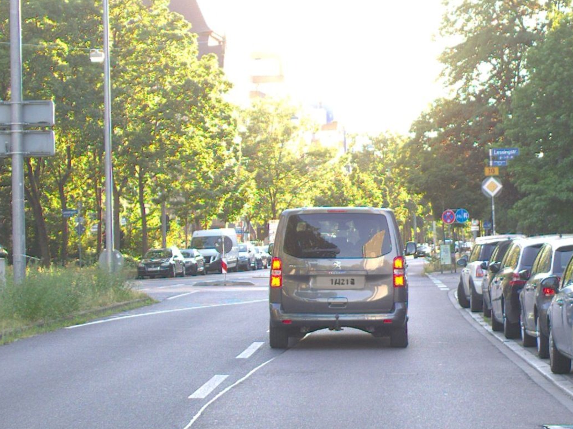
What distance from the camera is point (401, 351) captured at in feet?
79.7

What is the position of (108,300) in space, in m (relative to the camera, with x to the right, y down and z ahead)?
(-3.40, 1.63, 36.23)

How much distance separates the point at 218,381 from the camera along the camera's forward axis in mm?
19261

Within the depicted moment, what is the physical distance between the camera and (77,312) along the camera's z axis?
3251 cm

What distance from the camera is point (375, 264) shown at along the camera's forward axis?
2430 centimetres

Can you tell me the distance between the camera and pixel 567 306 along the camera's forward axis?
1992cm

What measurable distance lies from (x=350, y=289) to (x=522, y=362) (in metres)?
2.77

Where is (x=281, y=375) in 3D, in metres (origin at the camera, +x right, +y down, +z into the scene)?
(-0.06, 1.72, 20.29)

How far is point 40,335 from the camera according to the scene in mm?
27782

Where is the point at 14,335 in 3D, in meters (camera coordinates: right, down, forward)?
(-3.77, 1.68, 26.48)

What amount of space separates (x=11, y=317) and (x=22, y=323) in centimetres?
20

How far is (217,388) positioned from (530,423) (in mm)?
4090

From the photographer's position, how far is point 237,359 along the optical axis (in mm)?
23080

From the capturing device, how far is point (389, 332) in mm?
24343

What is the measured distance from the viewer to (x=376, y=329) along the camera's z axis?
24.9 metres
